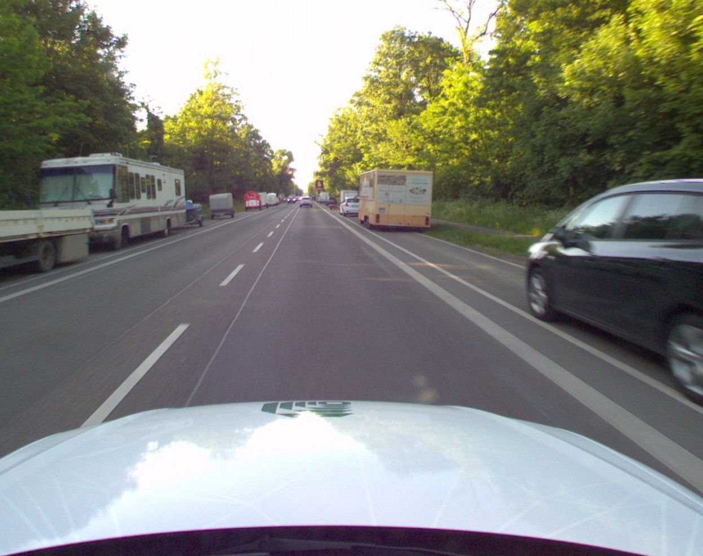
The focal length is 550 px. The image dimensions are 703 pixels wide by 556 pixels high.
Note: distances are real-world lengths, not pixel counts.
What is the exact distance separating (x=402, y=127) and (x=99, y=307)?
51778 millimetres

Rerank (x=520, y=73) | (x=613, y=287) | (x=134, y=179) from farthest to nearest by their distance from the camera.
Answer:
1. (x=520, y=73)
2. (x=134, y=179)
3. (x=613, y=287)

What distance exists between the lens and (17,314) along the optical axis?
7382mm

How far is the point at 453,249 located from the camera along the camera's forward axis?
15.9m

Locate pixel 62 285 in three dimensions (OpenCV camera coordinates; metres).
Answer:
(-5.48, 0.14, 9.95)

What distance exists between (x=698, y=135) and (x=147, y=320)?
1437 cm

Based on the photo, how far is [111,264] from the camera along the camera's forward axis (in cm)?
1307

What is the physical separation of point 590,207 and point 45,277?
10520mm

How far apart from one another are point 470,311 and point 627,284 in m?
2.58

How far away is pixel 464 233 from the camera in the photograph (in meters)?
21.7

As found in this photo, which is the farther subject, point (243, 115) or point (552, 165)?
point (243, 115)

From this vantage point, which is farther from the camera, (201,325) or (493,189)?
(493,189)

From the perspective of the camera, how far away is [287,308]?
7498mm

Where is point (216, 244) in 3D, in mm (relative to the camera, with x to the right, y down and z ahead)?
(-4570, -1118, 17945)

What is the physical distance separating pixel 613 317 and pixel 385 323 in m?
2.39

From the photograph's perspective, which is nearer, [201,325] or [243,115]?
[201,325]

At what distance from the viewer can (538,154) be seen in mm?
21755

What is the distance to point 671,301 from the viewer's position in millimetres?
4551

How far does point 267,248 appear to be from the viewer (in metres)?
16.0

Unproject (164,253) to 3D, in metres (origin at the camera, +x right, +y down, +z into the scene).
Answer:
(-5.54, -0.72, 15.65)

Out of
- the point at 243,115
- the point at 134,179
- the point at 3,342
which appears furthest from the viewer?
the point at 243,115

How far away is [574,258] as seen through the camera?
604cm

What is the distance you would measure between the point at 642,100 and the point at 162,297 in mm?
14216
